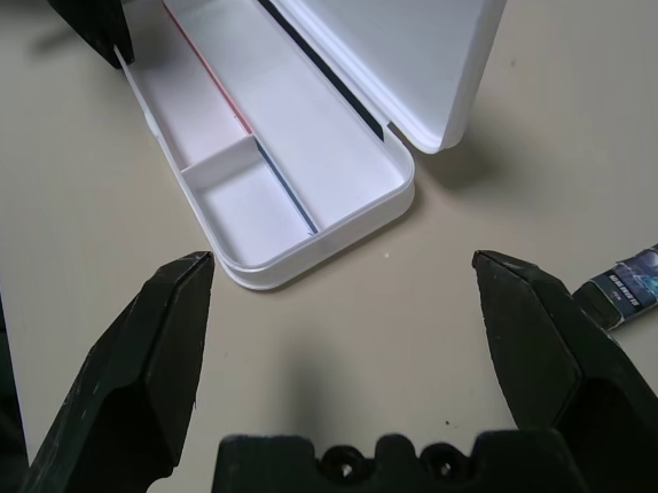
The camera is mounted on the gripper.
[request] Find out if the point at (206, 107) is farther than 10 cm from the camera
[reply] yes
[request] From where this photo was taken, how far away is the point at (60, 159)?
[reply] 22 cm
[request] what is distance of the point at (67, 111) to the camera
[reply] 24 cm
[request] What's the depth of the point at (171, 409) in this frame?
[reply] 9 cm
